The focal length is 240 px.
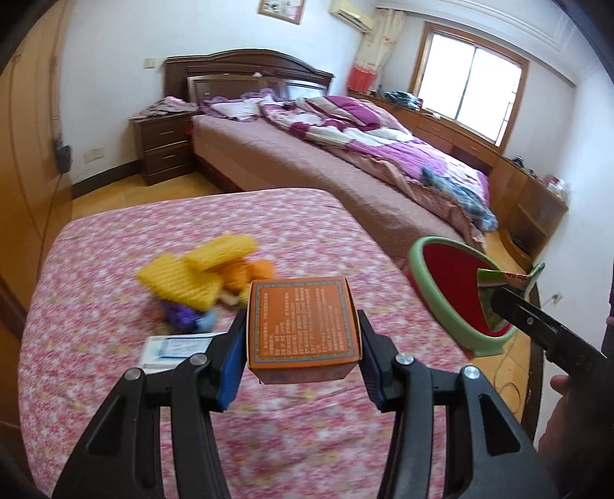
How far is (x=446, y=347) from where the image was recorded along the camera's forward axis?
0.785 ft

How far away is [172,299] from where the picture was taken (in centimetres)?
19.7

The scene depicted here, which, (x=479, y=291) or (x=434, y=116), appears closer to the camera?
(x=479, y=291)

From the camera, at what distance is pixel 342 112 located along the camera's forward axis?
148.6cm

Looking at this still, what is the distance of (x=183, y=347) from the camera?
6.85 inches

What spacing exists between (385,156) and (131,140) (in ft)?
6.133

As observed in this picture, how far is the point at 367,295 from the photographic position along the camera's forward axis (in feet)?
0.958

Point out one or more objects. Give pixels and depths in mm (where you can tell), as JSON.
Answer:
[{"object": "orange box", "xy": [303, 324], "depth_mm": 93}, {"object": "floral table", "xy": [83, 364]}]

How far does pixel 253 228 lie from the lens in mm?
355

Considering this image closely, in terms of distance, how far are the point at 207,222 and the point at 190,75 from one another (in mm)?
1924

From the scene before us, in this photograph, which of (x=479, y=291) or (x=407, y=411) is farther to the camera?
(x=479, y=291)

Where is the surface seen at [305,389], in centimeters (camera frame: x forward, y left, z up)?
(19.2, -0.1, -12.5)

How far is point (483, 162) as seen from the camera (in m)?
2.084

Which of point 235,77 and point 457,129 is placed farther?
point 457,129

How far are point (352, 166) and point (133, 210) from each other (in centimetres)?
89.5

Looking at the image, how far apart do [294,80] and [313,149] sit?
5.769 feet

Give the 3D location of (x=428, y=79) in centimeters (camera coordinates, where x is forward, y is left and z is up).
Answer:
(238.6, -182.5, 255.3)

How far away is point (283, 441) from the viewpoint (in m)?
0.151
